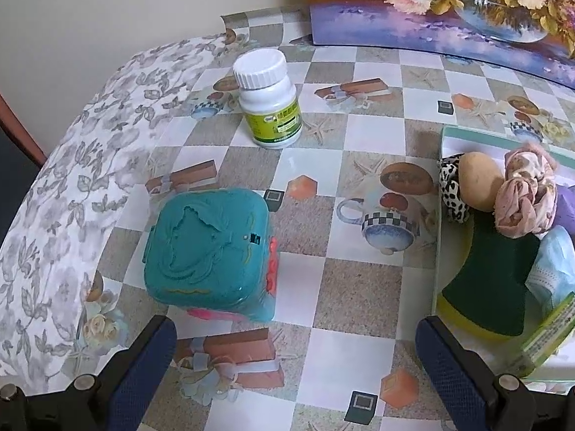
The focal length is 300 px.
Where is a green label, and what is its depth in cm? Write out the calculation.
Location: (274, 127)
Edge pixels: (251, 130), (300, 117)
Apparent span = sqrt((300 - 251)^2 + (130 - 117)^2) = 51 px
Real span ≈ 5.3 cm
Depth = focal length * real span / apparent span = 300 * 5.3 / 51 = 31.2 cm
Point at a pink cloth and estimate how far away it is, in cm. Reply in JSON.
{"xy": [524, 208], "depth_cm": 17.2}
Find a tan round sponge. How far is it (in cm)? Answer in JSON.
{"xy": [481, 178], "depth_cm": 19.9}
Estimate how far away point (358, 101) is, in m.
0.343
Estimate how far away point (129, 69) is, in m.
0.539
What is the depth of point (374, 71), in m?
0.368
